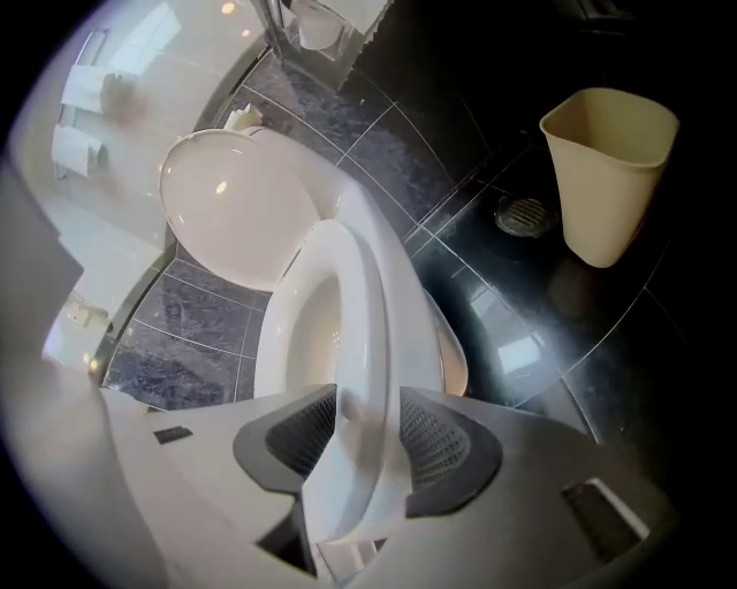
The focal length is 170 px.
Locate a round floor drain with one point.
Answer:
[524, 214]

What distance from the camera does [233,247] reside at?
1.168ft

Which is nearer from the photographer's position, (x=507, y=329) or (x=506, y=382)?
(x=506, y=382)

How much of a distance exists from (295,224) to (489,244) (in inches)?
21.07

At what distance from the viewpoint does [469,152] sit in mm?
493

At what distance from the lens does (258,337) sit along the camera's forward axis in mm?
619

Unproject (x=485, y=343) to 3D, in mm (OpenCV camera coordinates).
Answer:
(296, 108, 391)

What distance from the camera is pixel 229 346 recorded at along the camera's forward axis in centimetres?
51.1

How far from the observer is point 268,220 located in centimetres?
32.8

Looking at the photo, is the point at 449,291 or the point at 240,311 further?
the point at 240,311

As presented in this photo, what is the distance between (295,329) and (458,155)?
80.1cm

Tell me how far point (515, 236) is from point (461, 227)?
0.19 metres

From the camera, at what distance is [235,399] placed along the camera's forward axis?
0.42 meters

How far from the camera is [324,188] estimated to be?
0.34 meters

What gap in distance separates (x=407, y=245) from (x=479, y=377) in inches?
22.33

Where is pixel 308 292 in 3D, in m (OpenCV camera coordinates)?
(-0.124, -0.017, 0.339)

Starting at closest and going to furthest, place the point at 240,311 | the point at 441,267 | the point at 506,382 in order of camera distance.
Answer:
the point at 506,382 < the point at 441,267 < the point at 240,311

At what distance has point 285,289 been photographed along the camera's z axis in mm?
361
